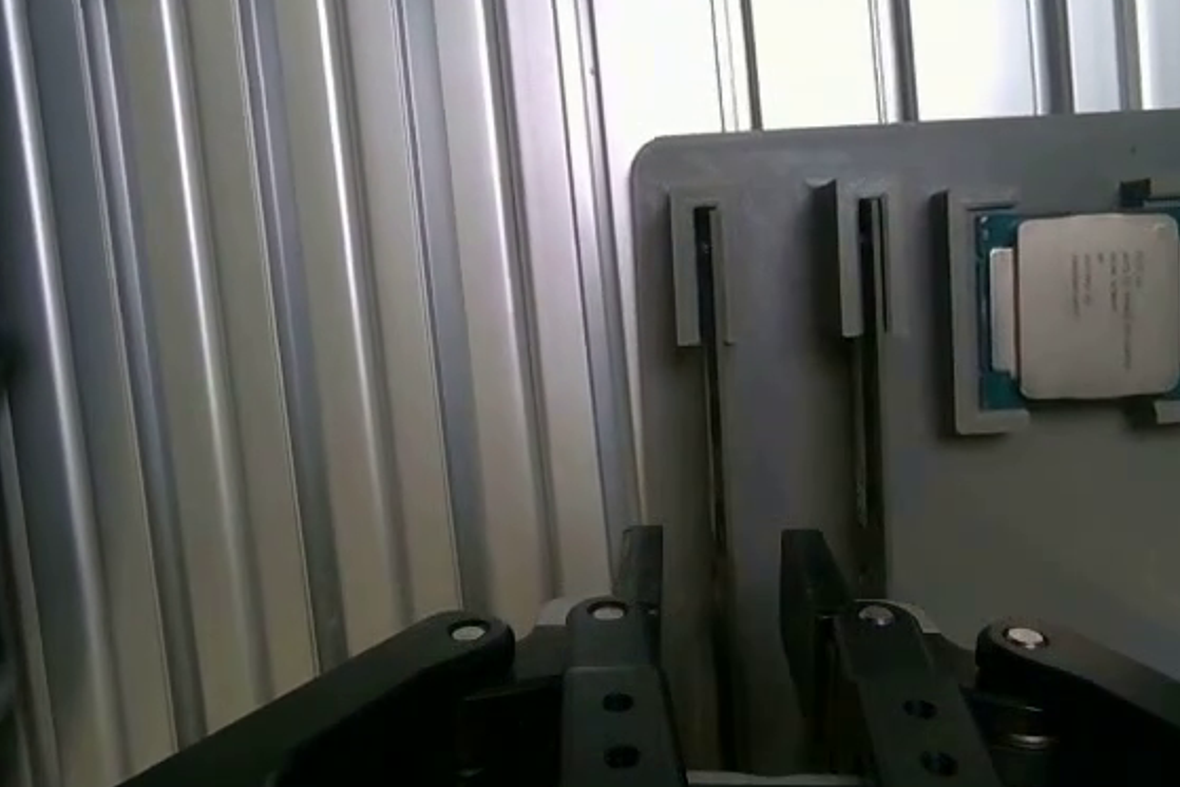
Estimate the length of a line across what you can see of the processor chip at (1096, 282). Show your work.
Actual size ≈ 4.2 cm
Edge pixels: (1093, 216), (1103, 398)
Apparent size = √((1103 - 1093)² + (398 - 216)²) = 182 px
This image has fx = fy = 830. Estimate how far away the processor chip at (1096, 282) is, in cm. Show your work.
Distance = focal length · actual size / apparent size = 830 · 4.2 / 182 = 19.2 cm
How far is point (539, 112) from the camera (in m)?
0.214
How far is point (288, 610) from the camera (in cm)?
22.0
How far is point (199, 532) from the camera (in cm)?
22.0
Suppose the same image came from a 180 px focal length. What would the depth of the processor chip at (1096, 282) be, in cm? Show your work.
Distance = focal length · actual size / apparent size = 180 · 4.2 / 182 = 4.2 cm
